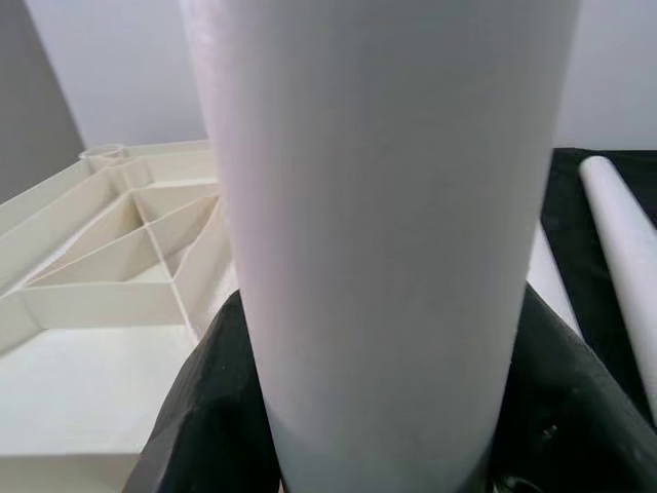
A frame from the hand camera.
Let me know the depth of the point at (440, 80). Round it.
5 cm
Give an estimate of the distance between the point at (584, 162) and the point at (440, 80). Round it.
47 cm
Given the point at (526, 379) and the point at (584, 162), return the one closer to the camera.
The point at (526, 379)
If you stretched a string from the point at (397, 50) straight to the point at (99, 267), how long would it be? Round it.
31 cm
